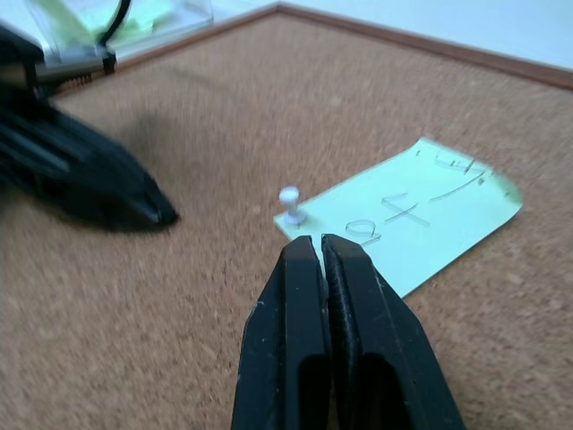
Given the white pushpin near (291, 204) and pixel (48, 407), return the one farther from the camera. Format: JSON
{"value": "white pushpin near (291, 204)"}

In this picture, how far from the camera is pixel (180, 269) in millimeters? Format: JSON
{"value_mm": 116}

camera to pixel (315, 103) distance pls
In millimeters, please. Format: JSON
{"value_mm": 184}

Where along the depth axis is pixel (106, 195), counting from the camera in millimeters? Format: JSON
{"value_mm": 121}

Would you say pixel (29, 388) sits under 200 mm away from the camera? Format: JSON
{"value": true}

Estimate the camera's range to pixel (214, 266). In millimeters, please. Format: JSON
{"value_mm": 116}

